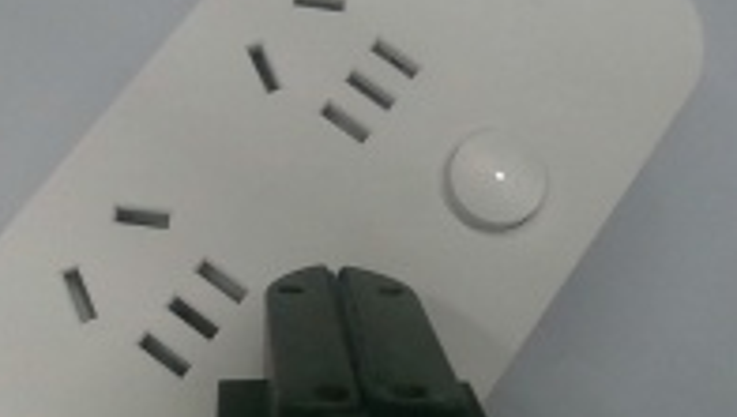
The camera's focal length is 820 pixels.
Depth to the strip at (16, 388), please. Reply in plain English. 100 millimeters from the camera.
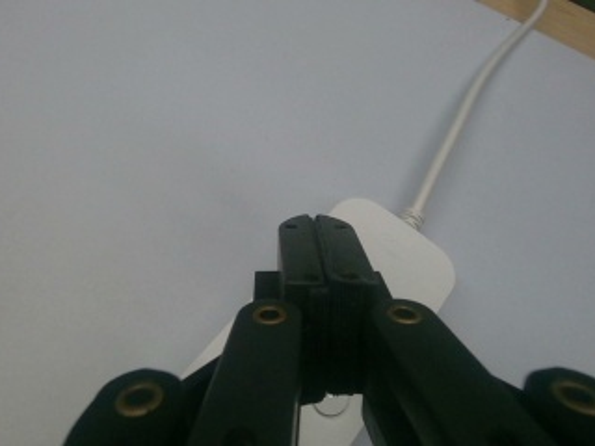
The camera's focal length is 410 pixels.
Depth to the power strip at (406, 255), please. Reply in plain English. 194 millimeters from the camera.
